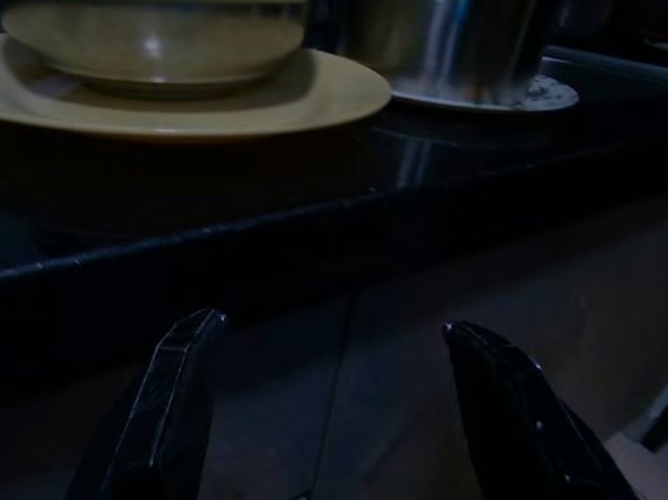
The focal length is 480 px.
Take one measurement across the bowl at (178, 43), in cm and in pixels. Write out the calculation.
Physical span ≈ 13.8 cm
Opposite edges: (20, 43), (301, 43)
Apparent span = 301 − 20 = 281 px
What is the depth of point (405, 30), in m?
0.291
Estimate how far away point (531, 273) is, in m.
0.366
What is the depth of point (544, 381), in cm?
8.2
